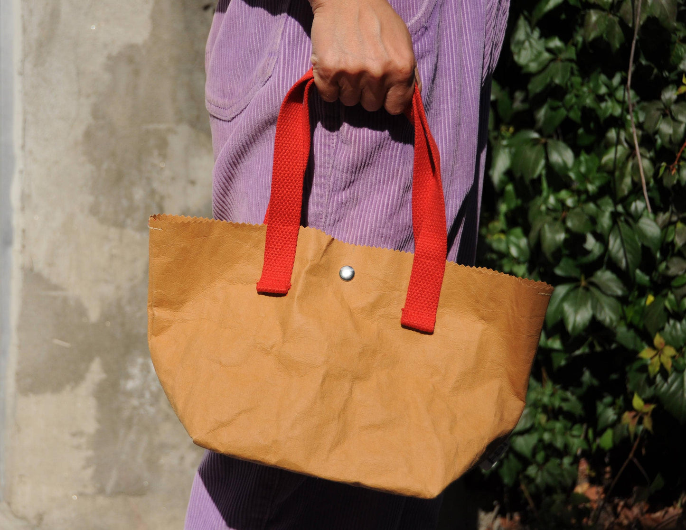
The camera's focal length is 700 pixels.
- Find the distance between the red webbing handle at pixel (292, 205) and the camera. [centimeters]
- It's 56.0 cm away.
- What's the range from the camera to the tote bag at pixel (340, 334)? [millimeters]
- Estimated at 559 mm.
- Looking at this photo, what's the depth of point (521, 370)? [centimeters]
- Roughly 58.6 cm from the viewpoint.
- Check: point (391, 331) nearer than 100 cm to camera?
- yes
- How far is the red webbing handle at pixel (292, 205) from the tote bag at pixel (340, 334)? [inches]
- 4.3 in
